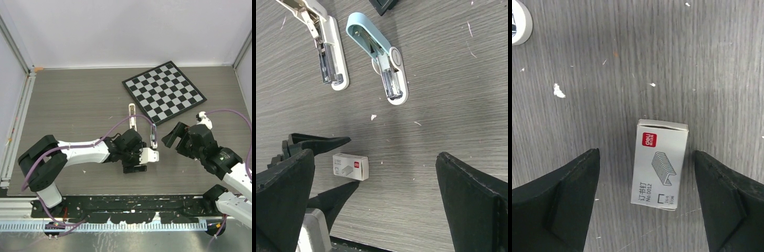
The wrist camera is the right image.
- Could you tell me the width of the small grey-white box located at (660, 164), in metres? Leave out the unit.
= 0.03
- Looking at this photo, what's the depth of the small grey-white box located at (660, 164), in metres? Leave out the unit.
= 0.14
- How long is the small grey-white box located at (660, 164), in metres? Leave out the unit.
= 0.06
